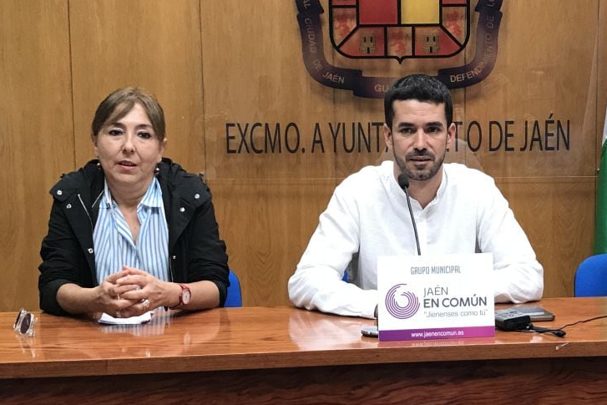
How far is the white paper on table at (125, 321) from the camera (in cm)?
208.0
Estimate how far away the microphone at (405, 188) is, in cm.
229.5
